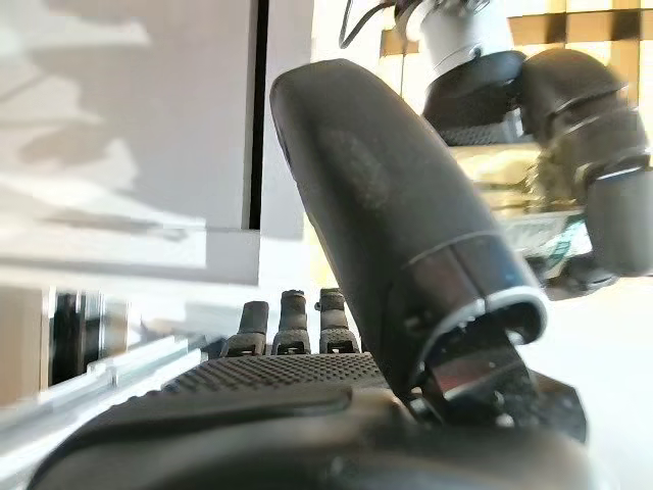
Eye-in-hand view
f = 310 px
The range from the camera to the spot at pixel <498, 92> is 0.18m.
The segment joining the spot at pixel <517, 88> and the spot at pixel <296, 217> has a length of 0.18m.
Relative to the camera, the spot at pixel <269, 66> sits at a depth of 0.28m.
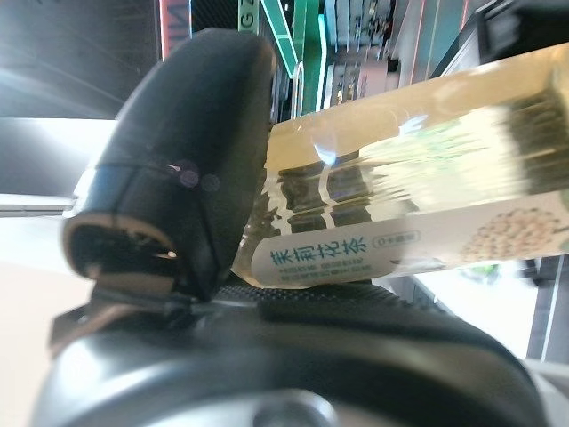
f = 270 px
The range from the camera to the spot at pixel <544, 25> is 0.15m.
The segment joining the spot at pixel <474, 105> and the spot at pixel <162, 171> has a length of 0.10m.
Relative to the camera, the spot at pixel <474, 105> sits at a depth of 0.08m.
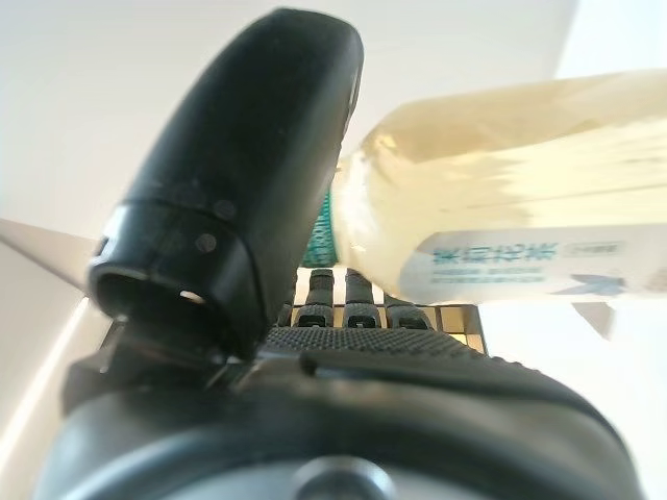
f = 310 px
The range from the camera to the spot at pixel <492, 82> is 0.25m.
Relative to the camera, the spot at pixel <492, 81> sits at a depth of 0.25m.
